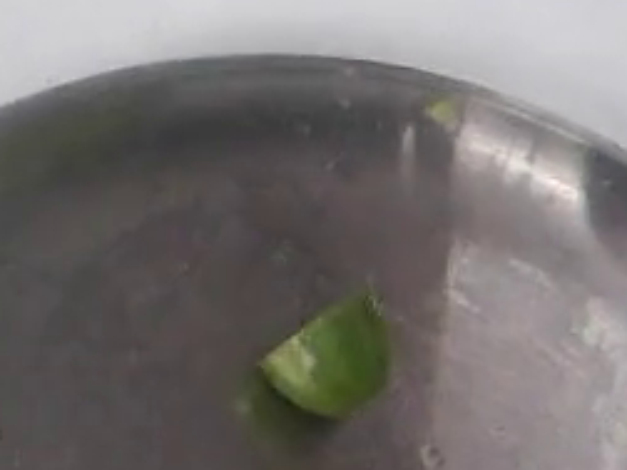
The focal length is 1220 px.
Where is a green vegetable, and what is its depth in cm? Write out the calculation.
Position in the image: (327, 369)
Edges: (308, 322), (368, 399)
Size in the image = sqrt((368 - 308)**2 + (399 - 322)**2) = 98 px
Actual size ~ 1.8 cm
Distance = focal length * actual size / size in the image = 1220 * 1.8 / 98 = 22.4 cm
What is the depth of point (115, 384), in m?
0.209
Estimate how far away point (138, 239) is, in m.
0.218
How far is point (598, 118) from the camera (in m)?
0.282
